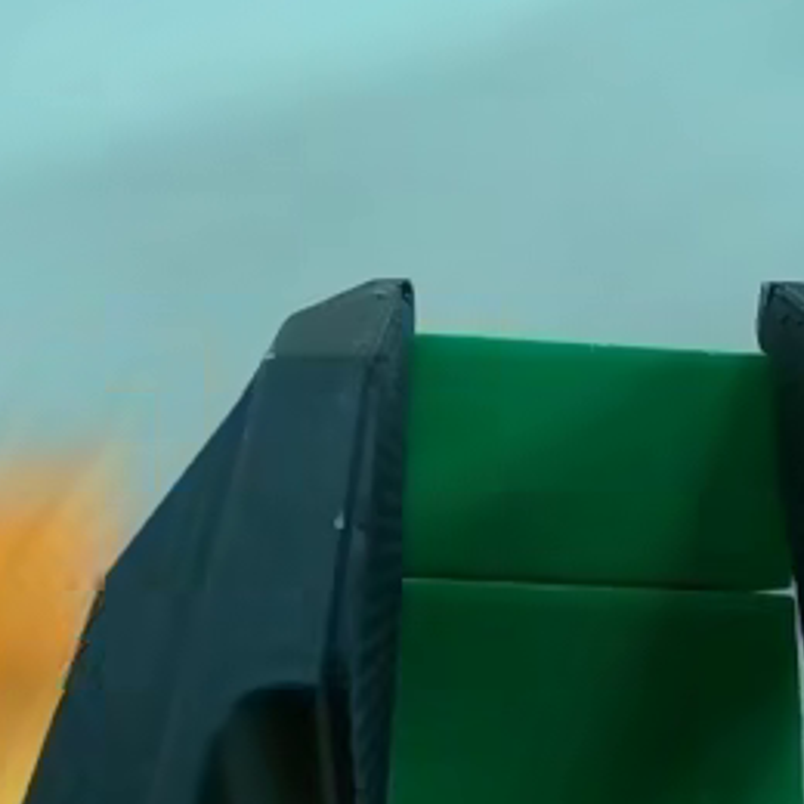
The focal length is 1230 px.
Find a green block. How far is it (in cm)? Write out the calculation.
Location: (567, 462)
Endpoints: (596, 582), (606, 348)
Apparent span = √((606 - 596)² + (582 - 348)²) = 234 px
True span ≈ 1.8 cm
Distance from the camera = focal length · true span / apparent span = 1230 · 1.8 / 234 = 9.5 cm
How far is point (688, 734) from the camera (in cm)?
8.9
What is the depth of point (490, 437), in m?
0.094
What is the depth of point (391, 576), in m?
0.078
